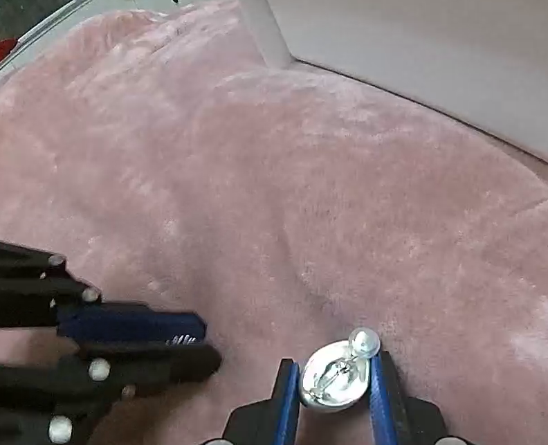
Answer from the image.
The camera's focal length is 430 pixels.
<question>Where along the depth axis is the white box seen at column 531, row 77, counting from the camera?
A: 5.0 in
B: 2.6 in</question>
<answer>A: 5.0 in</answer>
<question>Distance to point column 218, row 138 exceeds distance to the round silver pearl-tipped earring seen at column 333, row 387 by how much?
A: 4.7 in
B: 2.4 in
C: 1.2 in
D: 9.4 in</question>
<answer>A: 4.7 in</answer>
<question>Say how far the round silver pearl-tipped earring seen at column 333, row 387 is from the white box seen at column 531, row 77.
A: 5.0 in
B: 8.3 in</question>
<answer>A: 5.0 in</answer>
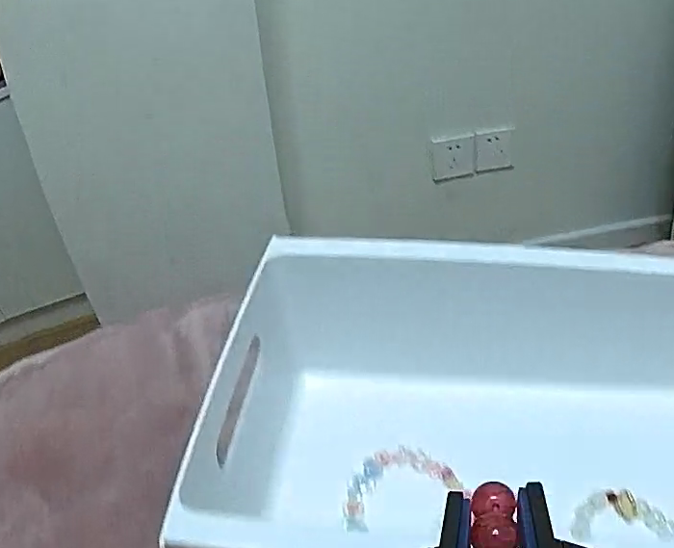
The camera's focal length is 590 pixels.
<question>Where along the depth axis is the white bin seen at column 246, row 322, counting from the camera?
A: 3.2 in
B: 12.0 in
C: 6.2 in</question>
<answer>B: 12.0 in</answer>
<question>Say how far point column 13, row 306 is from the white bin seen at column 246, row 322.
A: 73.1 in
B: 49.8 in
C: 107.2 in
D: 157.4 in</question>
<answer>B: 49.8 in</answer>
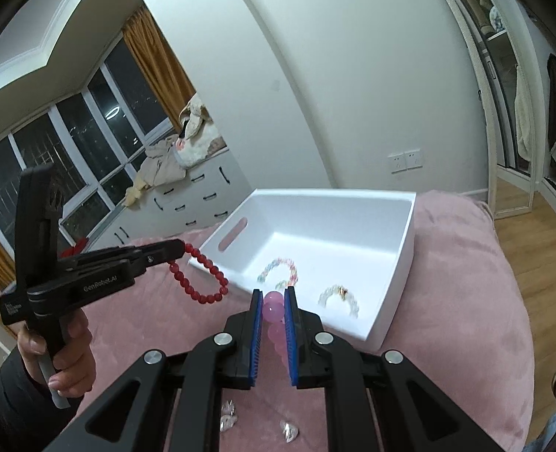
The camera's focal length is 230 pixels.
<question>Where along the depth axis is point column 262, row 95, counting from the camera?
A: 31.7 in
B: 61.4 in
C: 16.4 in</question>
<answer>A: 31.7 in</answer>
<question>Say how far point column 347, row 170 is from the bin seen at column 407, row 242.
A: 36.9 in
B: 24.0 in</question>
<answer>A: 36.9 in</answer>
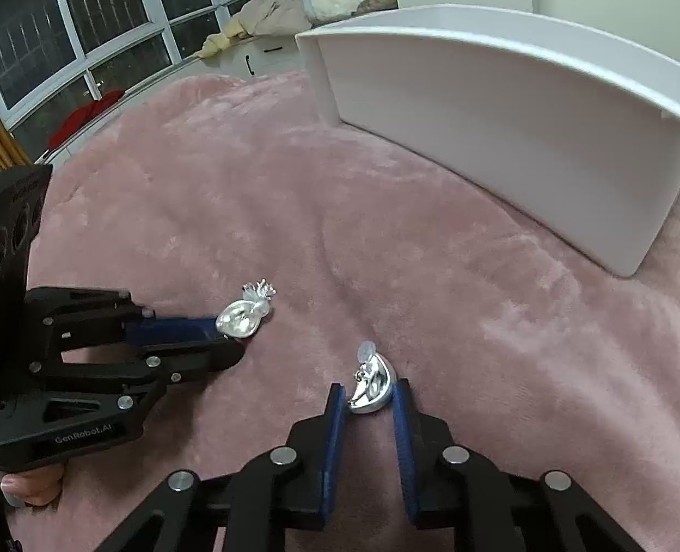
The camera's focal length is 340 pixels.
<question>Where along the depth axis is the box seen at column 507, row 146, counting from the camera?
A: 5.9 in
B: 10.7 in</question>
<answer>A: 5.9 in</answer>
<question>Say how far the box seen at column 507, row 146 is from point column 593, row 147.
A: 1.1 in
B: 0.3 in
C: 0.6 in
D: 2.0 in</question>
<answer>D: 2.0 in</answer>
